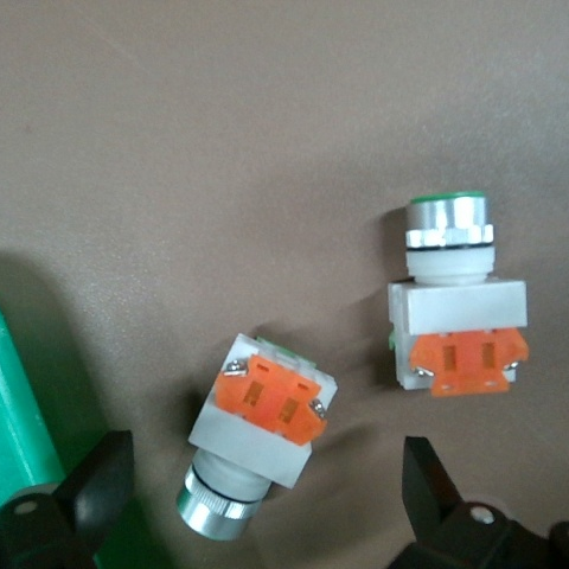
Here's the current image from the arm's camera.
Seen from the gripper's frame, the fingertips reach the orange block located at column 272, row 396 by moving 0.2cm to the right, 3.1cm up and 2.0cm back.
